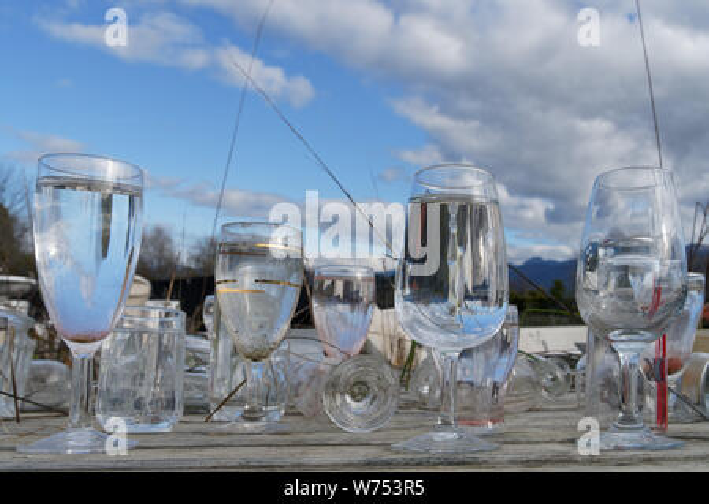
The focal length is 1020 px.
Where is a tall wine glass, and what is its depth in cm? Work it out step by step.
Location: (84, 268)
Edges: (74, 451), (90, 158)
Apparent size = √((90 − 74)² + (451 − 158)²) = 293 px
Actual size ≈ 17.2 cm
Depth = focal length × actual size ÷ apparent size = 1020 × 17.2 ÷ 293 = 59.9 cm
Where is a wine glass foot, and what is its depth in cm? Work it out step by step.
Location: (77, 443)
Edges: (18, 446), (134, 441)
Apparent size = √((134 − 18)² + (446 − 441)²) = 116 px
Actual size ≈ 6.6 cm
Depth = focal length × actual size ÷ apparent size = 1020 × 6.6 ÷ 116 = 58.0 cm
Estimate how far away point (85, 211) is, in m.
0.598
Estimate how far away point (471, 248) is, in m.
0.613
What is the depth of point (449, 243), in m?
0.614
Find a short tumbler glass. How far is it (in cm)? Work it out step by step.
Location: (144, 370)
Edges: (133, 432), (155, 306)
Apparent size = √((155 − 133)² + (432 − 306)²) = 128 px
Actual size ≈ 8.5 cm
Depth = focal length × actual size ÷ apparent size = 1020 × 8.5 ÷ 128 = 67.7 cm
